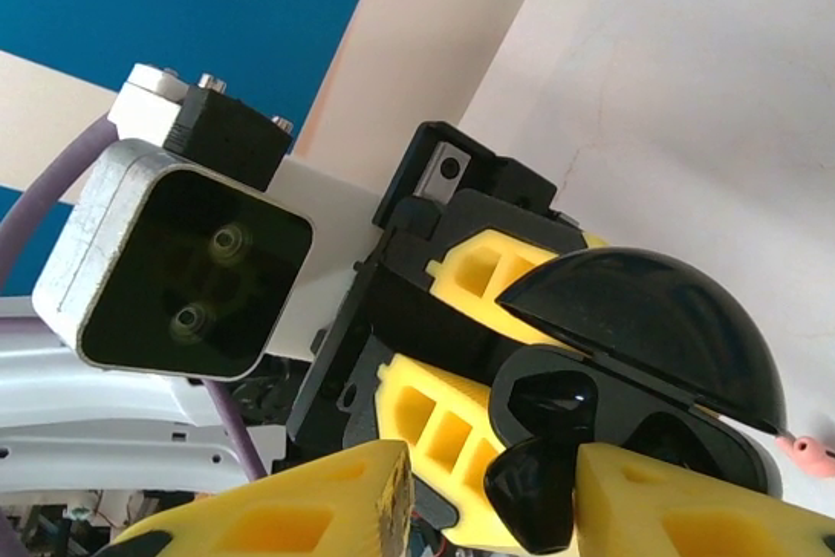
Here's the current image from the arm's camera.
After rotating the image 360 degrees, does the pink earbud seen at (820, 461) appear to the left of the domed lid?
no

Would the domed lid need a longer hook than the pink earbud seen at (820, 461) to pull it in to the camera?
no

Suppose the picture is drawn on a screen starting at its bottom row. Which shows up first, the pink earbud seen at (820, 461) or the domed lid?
the pink earbud

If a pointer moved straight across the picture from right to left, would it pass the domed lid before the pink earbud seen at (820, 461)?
no

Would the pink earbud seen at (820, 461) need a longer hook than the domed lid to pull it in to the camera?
yes

